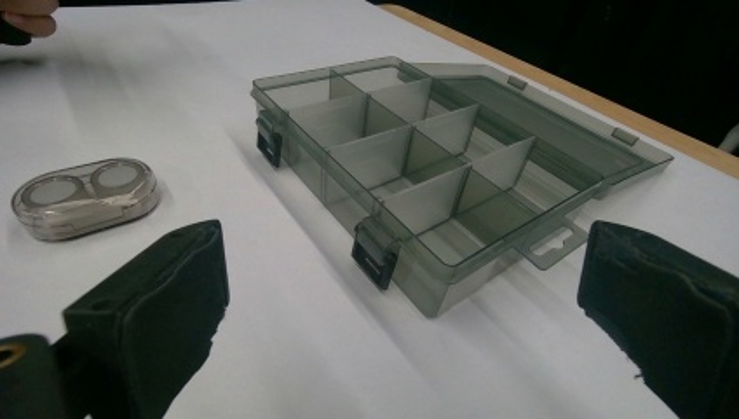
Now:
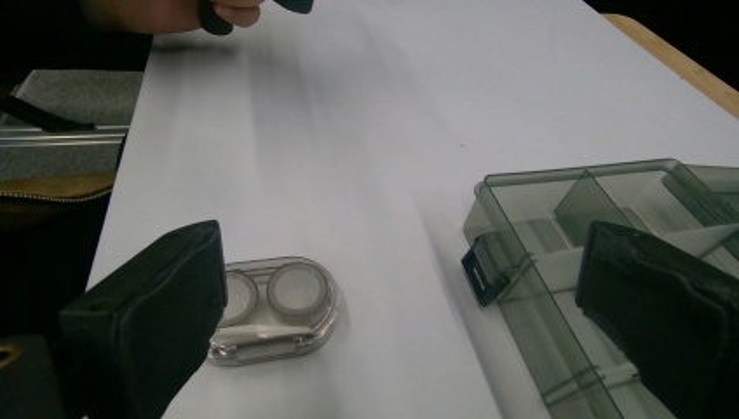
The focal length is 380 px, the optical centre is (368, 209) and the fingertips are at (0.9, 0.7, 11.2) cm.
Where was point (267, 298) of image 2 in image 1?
[91, 187]
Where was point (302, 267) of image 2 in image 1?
[121, 164]
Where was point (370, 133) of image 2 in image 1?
[178, 94]
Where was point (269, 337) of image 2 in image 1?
[93, 206]
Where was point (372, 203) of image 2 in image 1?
[184, 133]
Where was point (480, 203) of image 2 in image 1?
[255, 100]
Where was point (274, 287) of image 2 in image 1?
[97, 179]
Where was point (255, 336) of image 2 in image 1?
[79, 206]
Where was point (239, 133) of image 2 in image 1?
[56, 111]
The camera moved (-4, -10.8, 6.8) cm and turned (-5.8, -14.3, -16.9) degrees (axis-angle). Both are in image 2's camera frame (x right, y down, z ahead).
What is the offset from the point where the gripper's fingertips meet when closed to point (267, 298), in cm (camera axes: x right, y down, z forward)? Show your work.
In image 1: (91, 187)
Lens distortion: small
With the camera's turn undone = (91, 187) rotated by (5.8, 14.3, 16.9) degrees = (232, 95)
Shift in y = 95 - 298 = -203 px
Pixels from centre = 95 - 209 = -114 px
Depth = (focal length · move down - pixels from centre · move ahead) / shift = (380 · (-10.8) - (-114) · 6.8) / (-203) = (-4104 - (-775.2)) / (-203) = -3328.8 / (-203) = 16.4 cm
Right of the camera = (x - centre x) · depth / focal length = (267 - 368) · 16.4 / 380 = -4.4 cm
Down from the camera = (y - centre y) · depth / focal length = (298 - 209) · 16.4 / 380 = 3.8 cm
Offset = (right, down, depth) - fingertips = (-4.4, 3.8, 16.4) - (0.9, 0.7, 11.2) = (-5.3, 3.1, 5.2) cm
Between the fingers? no
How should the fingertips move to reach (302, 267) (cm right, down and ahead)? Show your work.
In image 1: (121, 164)
Lens distortion: small
With the camera's turn undone = (121, 164) rotated by (5.8, 14.3, 16.9) degrees = (260, 81)
Shift in y = 81 - 267 = -186 px
Pixels from centre = 81 - 209 = -128 px
Depth = (focal length · move down - pixels from centre · move ahead) / shift = (380 · (-10.8) - (-128) · 6.8) / (-186) = (-4104 - (-870.4)) / (-186) = -3233.6 / (-186) = 17.4 cm
Right of the camera = (x - centre x) · depth / focal length = (302 - 368) · 17.4 / 380 = -3.0 cm
Down from the camera = (y - centre y) · depth / focal length = (267 - 209) · 17.4 / 380 = 2.7 cm
Offset = (right, down, depth) - fingertips = (-3.0, 2.7, 17.4) - (0.9, 0.7, 11.2) = (-3.9, 2.0, 6.2) cm
Between the fingers? no
